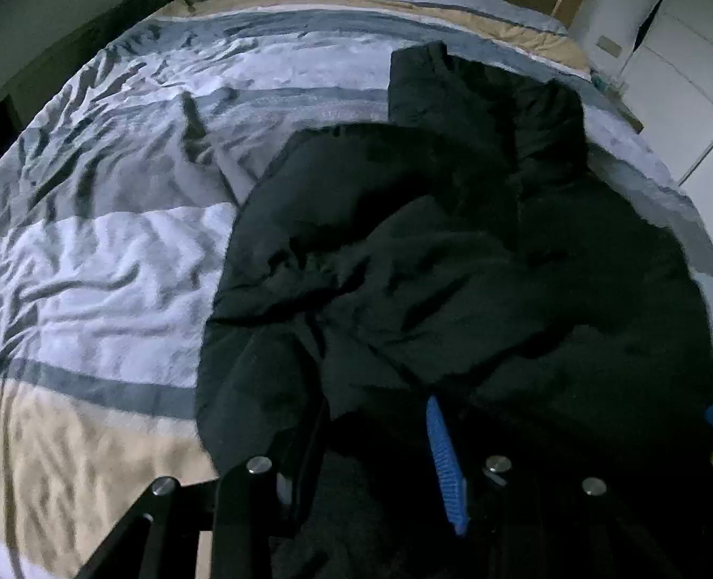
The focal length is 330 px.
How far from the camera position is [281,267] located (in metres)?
0.191

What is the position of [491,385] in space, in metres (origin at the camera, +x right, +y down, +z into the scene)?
(0.066, 0.047, 0.149)

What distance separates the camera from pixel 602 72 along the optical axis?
3.824 feet

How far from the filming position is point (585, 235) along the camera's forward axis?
11.69 inches

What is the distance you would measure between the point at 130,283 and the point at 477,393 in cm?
29.2

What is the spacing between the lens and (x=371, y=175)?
214mm

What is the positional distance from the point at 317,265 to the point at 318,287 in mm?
16

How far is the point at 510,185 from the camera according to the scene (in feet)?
1.049

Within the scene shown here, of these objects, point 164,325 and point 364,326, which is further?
point 164,325

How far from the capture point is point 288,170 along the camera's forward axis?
0.745 feet

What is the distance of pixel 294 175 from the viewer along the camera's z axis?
221 mm

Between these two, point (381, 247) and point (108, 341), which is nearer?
point (381, 247)

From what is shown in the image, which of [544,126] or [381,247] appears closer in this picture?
[381,247]

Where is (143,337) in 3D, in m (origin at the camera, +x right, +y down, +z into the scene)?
(-0.176, 0.035, 0.231)

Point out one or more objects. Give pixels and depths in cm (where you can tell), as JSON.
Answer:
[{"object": "black puffer jacket", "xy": [437, 277], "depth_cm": 18.1}, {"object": "striped duvet", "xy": [89, 277]}]

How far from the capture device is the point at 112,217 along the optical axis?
291mm

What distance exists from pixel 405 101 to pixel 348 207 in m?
0.257

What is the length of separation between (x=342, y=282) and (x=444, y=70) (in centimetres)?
33.8
